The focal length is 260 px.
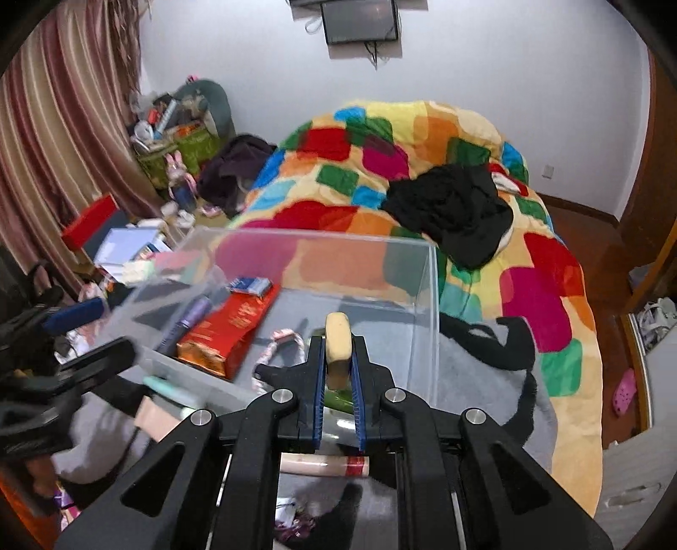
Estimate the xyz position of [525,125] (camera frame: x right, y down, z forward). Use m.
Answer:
(1.193, -0.966, 1.066)

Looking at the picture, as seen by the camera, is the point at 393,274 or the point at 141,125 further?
the point at 141,125

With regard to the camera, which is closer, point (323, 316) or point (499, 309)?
point (323, 316)

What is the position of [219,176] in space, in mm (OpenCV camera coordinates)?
(-403, -373, 820)

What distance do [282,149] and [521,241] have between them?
0.683m

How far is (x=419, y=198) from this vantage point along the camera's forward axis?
1.701 ft

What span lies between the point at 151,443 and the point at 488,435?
0.821 feet

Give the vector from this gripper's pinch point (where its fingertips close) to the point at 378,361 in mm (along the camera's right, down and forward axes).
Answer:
(38, 32, 85)

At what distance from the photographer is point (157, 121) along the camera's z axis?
1.282 metres

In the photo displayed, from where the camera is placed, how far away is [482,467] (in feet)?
0.146

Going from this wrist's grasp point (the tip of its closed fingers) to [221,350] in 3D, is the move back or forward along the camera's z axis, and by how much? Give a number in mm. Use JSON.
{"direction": "forward", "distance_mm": 71}

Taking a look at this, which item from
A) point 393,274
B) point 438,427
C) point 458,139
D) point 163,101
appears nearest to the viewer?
point 438,427

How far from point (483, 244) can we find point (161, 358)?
21.31 inches

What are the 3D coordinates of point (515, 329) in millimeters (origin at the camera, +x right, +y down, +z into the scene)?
(192, 51, 223)

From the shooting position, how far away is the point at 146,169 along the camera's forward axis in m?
1.399

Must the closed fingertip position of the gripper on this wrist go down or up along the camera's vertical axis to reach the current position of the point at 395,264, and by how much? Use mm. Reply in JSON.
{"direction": "up", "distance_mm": 51}

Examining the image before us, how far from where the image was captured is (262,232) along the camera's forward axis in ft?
0.819

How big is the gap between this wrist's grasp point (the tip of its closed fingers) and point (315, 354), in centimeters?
2.9

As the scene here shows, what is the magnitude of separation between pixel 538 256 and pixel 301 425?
0.549 meters

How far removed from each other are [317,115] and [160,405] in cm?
169.3

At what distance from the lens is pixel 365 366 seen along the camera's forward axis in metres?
0.096

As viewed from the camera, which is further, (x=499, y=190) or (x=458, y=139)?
(x=458, y=139)

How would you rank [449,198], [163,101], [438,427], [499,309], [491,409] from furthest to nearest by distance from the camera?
[163,101] → [449,198] → [499,309] → [491,409] → [438,427]

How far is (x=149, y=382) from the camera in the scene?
0.607 feet

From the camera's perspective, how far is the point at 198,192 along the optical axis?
874mm

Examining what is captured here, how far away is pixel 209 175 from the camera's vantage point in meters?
0.836

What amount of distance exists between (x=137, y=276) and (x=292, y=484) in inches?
29.47
